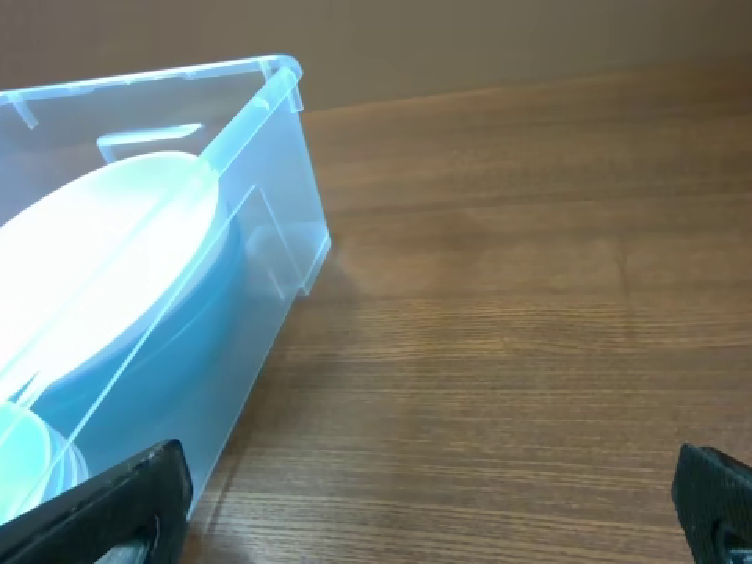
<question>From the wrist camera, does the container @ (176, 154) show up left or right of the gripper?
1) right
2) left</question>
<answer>2</answer>
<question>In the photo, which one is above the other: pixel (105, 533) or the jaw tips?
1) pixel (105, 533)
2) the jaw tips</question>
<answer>2</answer>
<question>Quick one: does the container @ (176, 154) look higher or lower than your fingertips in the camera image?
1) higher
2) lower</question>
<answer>1</answer>
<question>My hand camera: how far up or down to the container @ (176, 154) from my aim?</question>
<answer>Up 0.3in</answer>
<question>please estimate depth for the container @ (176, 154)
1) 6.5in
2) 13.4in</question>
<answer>2</answer>
